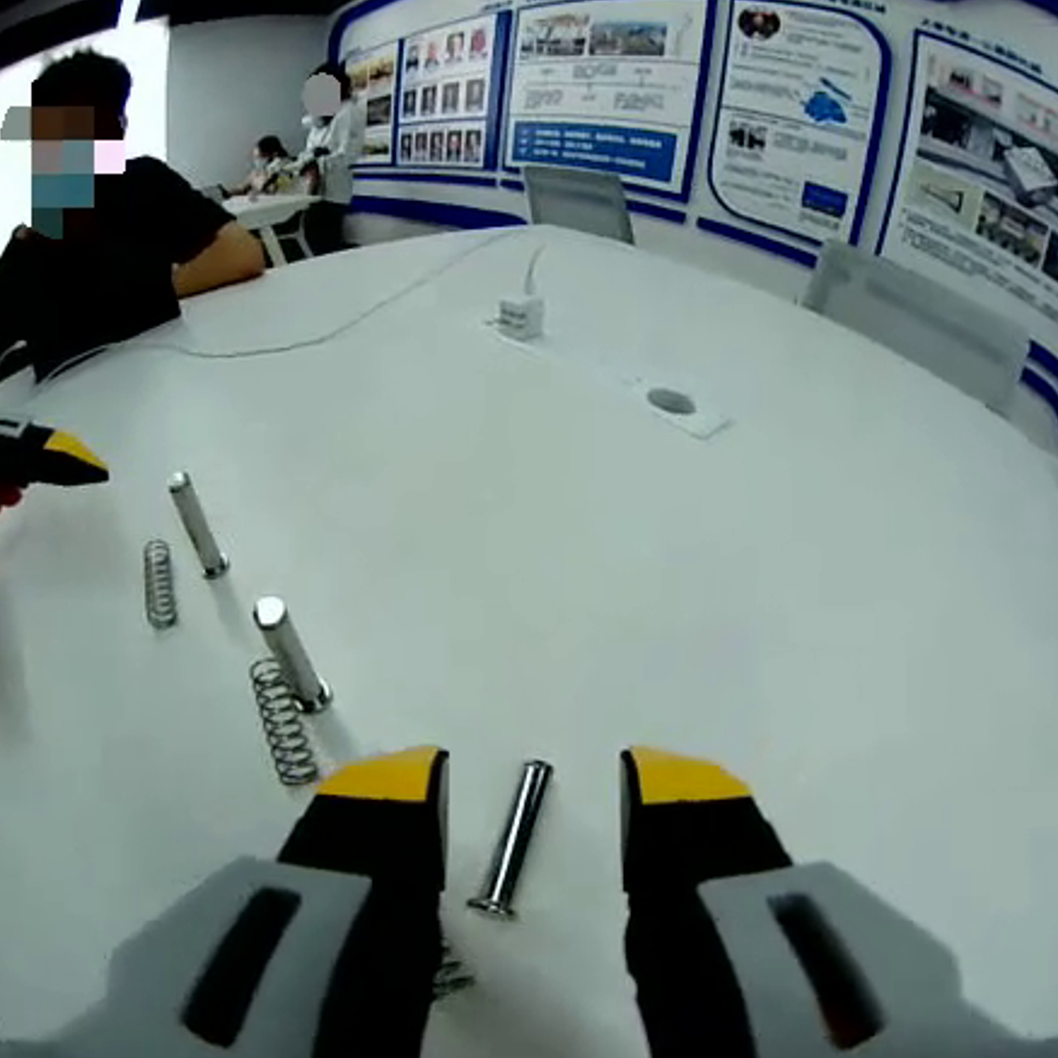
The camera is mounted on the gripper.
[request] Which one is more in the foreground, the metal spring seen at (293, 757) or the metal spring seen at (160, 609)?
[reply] metal spring seen at (293, 757)
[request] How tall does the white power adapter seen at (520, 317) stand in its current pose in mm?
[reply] 39
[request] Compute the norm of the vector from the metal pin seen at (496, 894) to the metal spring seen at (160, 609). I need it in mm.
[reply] 199
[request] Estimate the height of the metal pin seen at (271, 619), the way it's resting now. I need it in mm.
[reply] 57
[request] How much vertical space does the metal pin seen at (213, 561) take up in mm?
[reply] 56
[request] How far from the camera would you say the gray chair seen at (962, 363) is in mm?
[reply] 598
